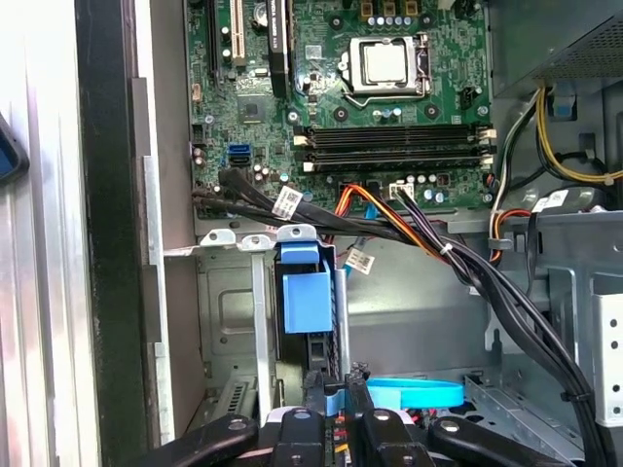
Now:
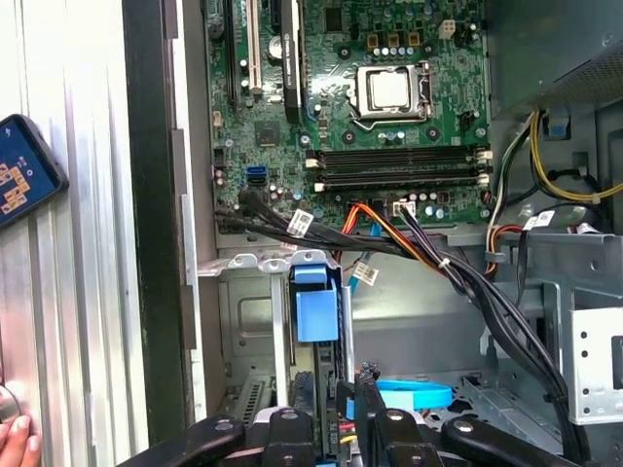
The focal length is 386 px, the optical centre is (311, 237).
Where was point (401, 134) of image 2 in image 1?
[397, 111]
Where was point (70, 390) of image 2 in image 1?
[30, 395]
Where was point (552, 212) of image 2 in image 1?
[565, 191]
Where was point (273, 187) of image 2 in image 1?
[257, 167]
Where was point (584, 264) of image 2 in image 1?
[605, 245]
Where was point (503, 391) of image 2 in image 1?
[508, 390]
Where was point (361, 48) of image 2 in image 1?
[354, 18]
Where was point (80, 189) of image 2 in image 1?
[42, 169]
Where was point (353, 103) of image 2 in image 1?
[346, 77]
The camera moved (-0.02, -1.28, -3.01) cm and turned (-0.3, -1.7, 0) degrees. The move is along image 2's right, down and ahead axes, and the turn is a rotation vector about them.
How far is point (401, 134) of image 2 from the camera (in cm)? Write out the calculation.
In image 1: (397, 111)
Lens distortion: small
With the camera's turn undone = (397, 111) rotated by (0.3, 1.7, 0) degrees = (409, 108)
Shift in y = 108 - 134 = -26 px
Pixels from centre = 108 - 237 = -129 px
Depth = (focal length × move down - pixels from centre × move ahead) / shift = (386 × (-1.28) - (-129) × (-3.01)) / (-26) = (-494.08 - 388.29) / (-26) = -882.37 / (-26) = 33.9 cm
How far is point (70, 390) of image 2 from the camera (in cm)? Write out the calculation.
In image 1: (30, 395)
Lens distortion: small
With the camera's turn undone = (30, 395) rotated by (0.3, 1.7, 0) degrees = (48, 389)
Shift in x = 48 - 70 = -22 px
Pixels from centre = 48 - 311 = -263 px
Depth = (focal length × move right - pixels from centre × move ahead) / shift = (386 × (-0.02) - (-263) × (-3.01)) / (-22) = (-7.72 - 791.63) / (-22) = -799.35 / (-22) = 36.3 cm
